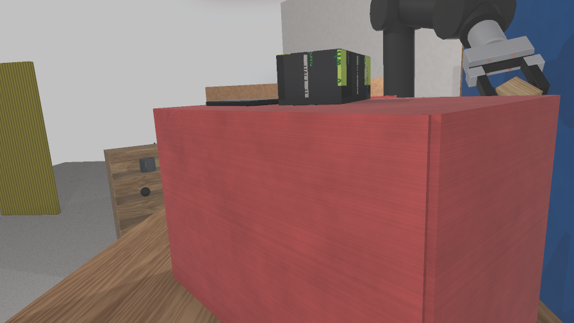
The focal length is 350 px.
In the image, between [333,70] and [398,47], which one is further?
[398,47]

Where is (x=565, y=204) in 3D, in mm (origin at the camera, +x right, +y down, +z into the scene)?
(587, 91, 738)

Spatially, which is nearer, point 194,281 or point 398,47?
point 194,281

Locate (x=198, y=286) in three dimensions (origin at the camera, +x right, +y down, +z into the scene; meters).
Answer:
(-0.148, 0.208, 0.587)

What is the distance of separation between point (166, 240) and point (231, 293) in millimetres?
419

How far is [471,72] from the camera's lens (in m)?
0.57

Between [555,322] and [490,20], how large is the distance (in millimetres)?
490

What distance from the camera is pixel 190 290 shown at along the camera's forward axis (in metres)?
0.62

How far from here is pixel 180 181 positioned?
1.871 feet

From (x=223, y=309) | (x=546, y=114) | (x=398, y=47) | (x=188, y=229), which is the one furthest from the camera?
(x=398, y=47)

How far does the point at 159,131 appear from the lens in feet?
1.99

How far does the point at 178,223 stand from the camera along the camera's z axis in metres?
0.61

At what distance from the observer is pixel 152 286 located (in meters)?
0.65

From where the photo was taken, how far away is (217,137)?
0.45 metres

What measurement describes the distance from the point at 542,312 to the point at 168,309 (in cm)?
58.0

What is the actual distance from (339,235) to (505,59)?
465mm

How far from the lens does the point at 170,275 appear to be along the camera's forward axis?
0.68 metres

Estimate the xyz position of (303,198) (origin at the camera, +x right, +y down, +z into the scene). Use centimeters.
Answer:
(1.6, 3.6, 34.2)

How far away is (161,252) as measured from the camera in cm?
78.7

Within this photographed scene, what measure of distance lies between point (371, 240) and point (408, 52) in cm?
67.7

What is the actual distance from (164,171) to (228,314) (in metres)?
0.27

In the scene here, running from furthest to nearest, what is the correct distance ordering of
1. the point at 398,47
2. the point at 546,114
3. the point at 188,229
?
the point at 398,47 → the point at 188,229 → the point at 546,114

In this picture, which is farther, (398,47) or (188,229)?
(398,47)
